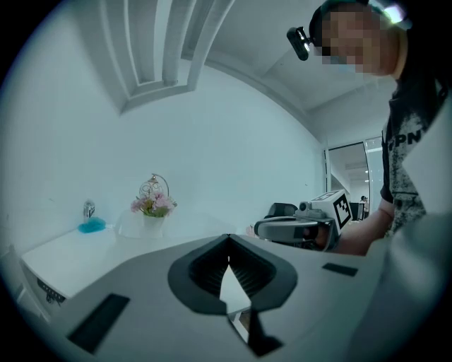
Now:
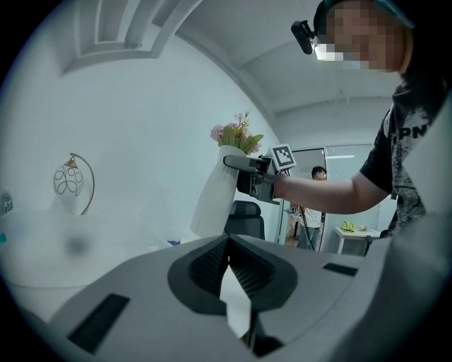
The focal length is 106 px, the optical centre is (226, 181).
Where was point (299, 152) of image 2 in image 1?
[340, 148]
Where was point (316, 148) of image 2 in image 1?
[356, 142]
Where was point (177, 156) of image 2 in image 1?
[225, 169]
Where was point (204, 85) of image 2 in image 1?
[237, 105]
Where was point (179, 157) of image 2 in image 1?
[227, 169]
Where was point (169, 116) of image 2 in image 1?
[215, 138]
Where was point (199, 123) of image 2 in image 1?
[238, 139]
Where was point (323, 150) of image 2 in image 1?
[362, 143]
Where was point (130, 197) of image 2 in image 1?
[193, 200]
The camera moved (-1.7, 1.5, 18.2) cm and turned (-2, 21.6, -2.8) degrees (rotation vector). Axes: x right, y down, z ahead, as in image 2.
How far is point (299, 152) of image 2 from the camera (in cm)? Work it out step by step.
In image 1: (340, 148)
Lens distortion: too large to triangulate
Depth by eye ≈ 215.2 cm
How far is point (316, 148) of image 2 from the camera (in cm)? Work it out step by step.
In image 1: (356, 142)
Lens distortion: too large to triangulate
Depth by eye ≈ 189.3 cm
